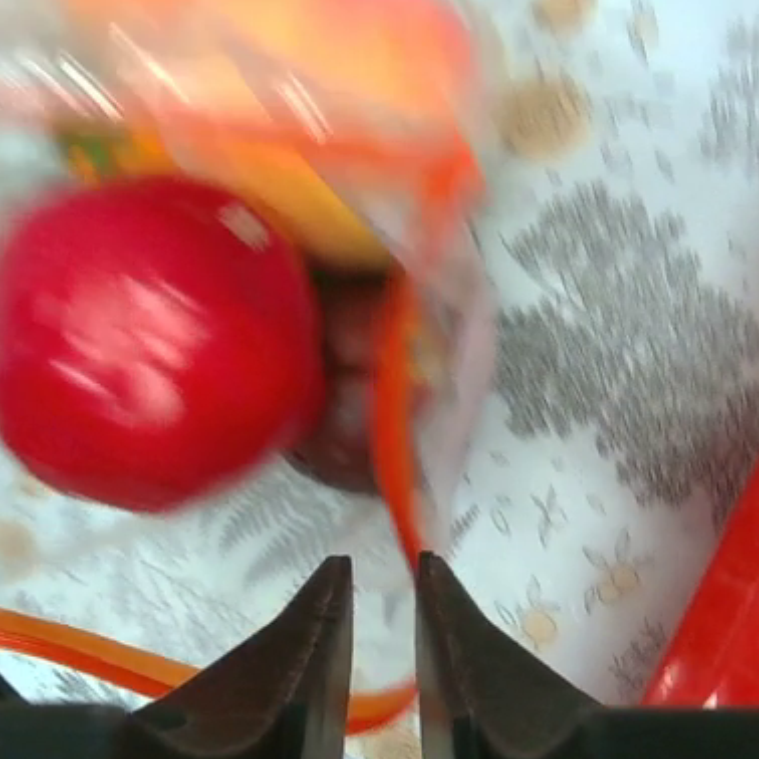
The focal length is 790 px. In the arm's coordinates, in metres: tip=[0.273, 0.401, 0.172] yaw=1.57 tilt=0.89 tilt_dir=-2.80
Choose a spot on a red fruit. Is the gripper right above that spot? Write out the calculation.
Red fruit: pixel (151, 328)
Spot straight below the gripper: (545, 507)
Gap right in the image: about -0.034 m
Gap up in the image: about 0.045 m
Image right, in the arm's axes = (cos(yaw), sin(yaw)) = (cos(1.57), sin(1.57)) = (0.001, 1.000)
Image up, in the arm's axes = (-sin(yaw), cos(yaw)) = (-1.000, 0.001)
Move = gap right * image right + gap up * image up = -0.034 * (0.001, 1.000) + 0.045 * (-1.000, 0.001) = (-0.045, -0.034) m
New position = tip + move = (0.273, 0.401) + (-0.045, -0.034) = (0.228, 0.367) m
Distance to move = sqrt((-0.045)^2 + (-0.034)^2) = 0.056 m
Lined up (within 0.02 m)? 0.056 >= 0.02, so no
